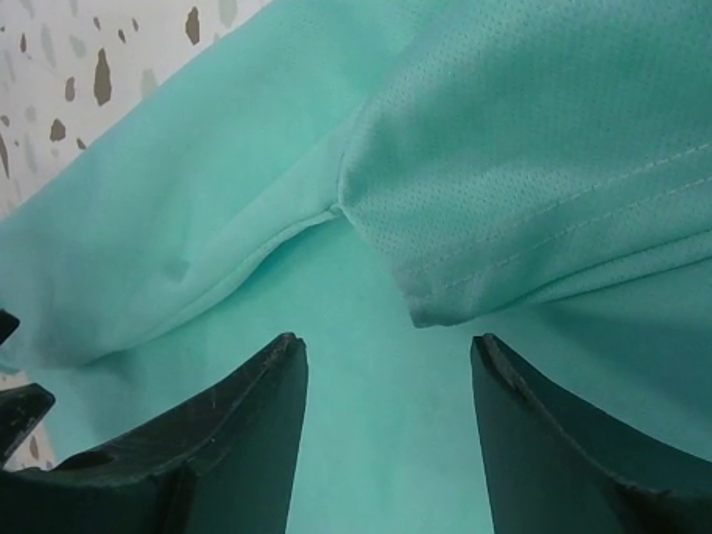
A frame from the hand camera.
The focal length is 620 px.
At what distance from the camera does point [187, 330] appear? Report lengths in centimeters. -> 27.9 cm
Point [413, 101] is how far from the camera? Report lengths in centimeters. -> 13.3 cm
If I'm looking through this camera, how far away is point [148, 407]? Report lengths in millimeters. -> 322 mm
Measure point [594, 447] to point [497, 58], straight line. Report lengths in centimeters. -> 7.7 cm
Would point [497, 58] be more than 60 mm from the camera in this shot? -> Yes
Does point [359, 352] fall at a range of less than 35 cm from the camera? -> Yes
